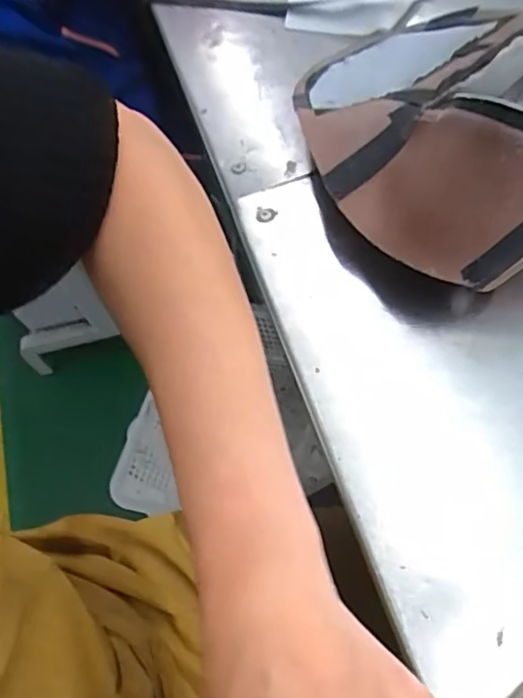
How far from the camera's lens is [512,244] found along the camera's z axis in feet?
0.92

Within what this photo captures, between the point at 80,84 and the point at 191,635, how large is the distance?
31.6cm

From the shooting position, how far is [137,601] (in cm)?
37.2

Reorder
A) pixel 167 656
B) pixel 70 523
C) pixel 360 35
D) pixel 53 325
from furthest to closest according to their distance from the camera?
pixel 53 325, pixel 360 35, pixel 70 523, pixel 167 656

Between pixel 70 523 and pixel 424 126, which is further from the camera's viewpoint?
pixel 70 523

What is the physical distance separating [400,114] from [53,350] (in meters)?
1.15

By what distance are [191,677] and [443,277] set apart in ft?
0.96

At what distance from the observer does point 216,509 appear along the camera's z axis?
209 mm

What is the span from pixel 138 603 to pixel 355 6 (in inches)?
19.13

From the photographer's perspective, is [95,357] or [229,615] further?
[95,357]

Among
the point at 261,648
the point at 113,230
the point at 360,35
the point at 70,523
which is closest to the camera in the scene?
the point at 261,648

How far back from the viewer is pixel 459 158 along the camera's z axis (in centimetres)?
27.5

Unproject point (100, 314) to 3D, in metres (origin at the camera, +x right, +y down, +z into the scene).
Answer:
(-0.331, -0.059, 1.286)

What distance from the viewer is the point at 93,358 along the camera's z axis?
1.35m

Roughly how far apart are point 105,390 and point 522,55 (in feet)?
3.97

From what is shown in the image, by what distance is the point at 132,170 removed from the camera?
0.27m

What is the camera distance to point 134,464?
38.60 inches

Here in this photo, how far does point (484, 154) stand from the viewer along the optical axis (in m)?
0.26

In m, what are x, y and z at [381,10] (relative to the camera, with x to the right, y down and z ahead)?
(0.100, -0.263, 0.481)

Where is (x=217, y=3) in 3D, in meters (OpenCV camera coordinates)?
(-0.033, -0.301, 0.565)

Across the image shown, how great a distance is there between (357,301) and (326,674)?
13.42 inches

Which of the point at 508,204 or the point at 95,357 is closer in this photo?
the point at 508,204

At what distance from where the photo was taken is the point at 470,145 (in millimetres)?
270
